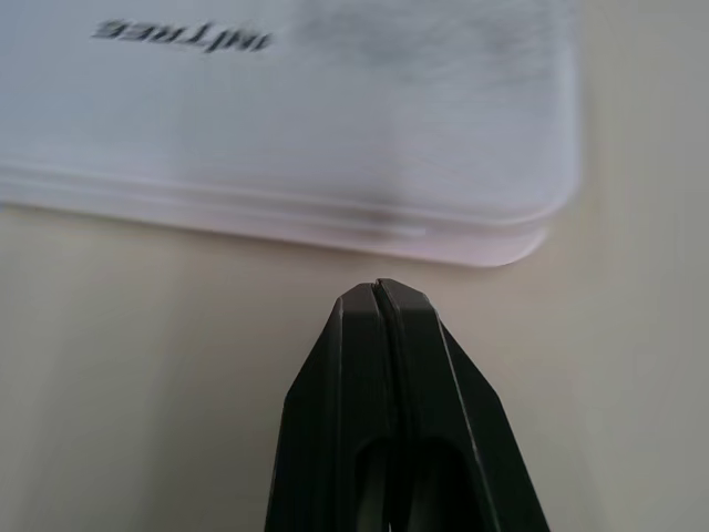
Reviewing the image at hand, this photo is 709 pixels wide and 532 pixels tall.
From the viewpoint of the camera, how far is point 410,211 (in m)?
0.104

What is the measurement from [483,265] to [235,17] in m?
0.100

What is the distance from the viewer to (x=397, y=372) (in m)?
0.064

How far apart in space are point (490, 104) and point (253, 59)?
6.4cm

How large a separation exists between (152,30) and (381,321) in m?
0.114

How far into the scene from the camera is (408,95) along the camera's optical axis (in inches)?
4.34

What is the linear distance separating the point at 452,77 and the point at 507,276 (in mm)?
54

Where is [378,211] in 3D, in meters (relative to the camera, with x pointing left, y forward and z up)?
(-0.007, 0.104, 0.013)

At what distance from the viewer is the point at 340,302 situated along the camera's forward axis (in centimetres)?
7.9

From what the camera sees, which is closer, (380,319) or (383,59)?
(380,319)

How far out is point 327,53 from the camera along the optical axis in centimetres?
11.7

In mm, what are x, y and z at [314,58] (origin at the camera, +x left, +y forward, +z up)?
(9, 116, 56)

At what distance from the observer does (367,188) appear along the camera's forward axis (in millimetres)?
104

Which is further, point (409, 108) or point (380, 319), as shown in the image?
point (409, 108)

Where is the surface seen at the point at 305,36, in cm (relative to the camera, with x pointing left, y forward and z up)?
(1.2, 12.1, 6.4)

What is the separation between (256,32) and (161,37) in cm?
2.8

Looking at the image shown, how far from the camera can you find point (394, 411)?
6.0cm

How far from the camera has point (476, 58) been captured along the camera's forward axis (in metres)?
0.116

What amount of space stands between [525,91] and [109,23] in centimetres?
12.1

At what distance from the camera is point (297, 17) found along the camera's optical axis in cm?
12.6
